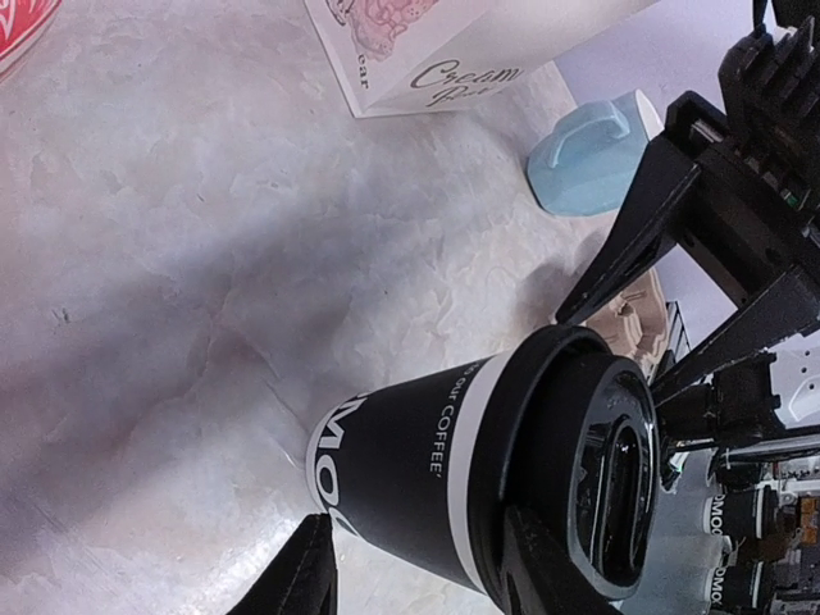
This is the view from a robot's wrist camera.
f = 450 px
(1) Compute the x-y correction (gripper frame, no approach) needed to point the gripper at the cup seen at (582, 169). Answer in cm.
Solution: right 12.6cm and up 4.4cm
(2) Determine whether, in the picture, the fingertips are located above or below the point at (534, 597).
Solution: above
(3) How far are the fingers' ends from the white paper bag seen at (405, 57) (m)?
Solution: 0.209m
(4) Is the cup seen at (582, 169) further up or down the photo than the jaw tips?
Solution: up
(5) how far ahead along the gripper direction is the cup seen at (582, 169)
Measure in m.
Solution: 0.257m
